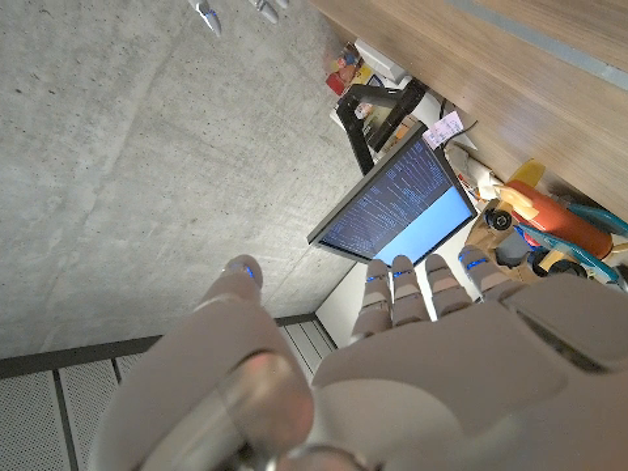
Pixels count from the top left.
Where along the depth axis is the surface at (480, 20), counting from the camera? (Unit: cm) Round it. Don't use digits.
Thirty-one centimetres.

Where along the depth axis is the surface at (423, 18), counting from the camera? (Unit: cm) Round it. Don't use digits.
Forty centimetres.

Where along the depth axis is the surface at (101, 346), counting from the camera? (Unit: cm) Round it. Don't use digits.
One hundred forty centimetres.

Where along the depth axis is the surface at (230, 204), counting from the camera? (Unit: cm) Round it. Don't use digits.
One hundred thirty-two centimetres.

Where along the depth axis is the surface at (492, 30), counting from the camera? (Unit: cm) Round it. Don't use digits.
Thirty centimetres.

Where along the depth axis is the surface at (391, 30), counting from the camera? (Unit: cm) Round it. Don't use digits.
Fifty-one centimetres.

